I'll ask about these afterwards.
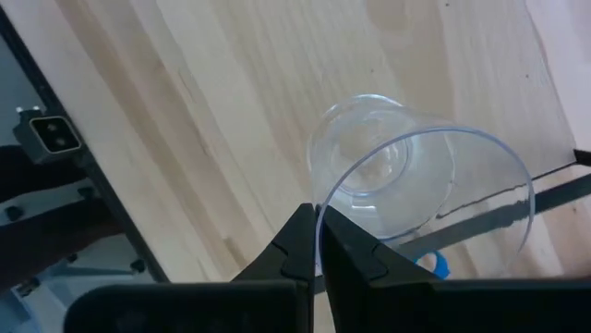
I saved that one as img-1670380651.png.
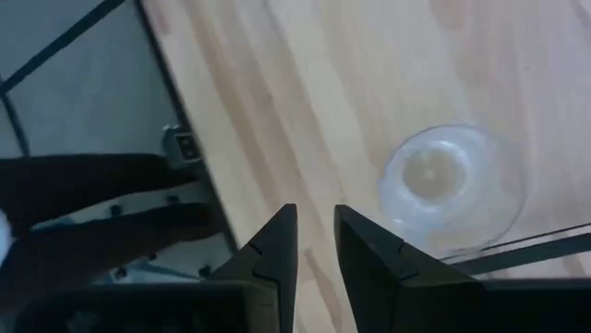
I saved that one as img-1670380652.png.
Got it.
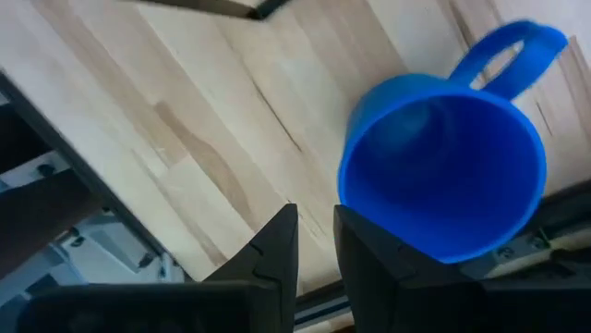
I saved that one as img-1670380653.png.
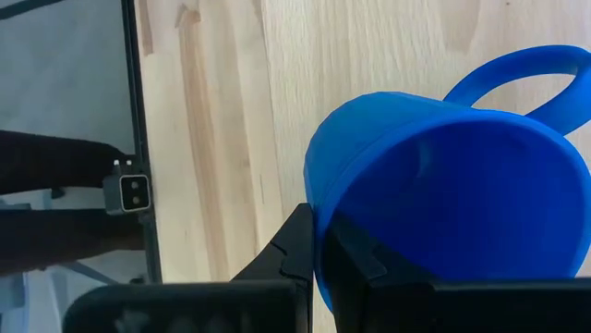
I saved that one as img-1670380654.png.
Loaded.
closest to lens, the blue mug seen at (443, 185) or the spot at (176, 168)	blue mug seen at (443, 185)
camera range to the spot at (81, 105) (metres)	1.500
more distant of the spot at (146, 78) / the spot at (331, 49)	spot at (146, 78)
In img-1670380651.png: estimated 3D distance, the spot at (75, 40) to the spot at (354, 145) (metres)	0.345
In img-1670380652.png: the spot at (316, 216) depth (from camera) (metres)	0.424
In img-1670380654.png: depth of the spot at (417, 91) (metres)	0.189
